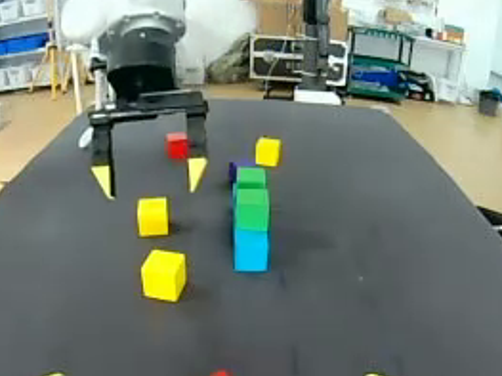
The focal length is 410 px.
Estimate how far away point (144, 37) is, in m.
0.38
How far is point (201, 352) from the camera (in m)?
0.30
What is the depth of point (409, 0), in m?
3.78
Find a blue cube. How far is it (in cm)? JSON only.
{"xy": [249, 243], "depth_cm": 37.1}
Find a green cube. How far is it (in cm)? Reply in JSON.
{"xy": [252, 197], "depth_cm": 37.7}
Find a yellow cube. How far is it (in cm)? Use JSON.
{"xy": [165, 271], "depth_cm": 33.2}
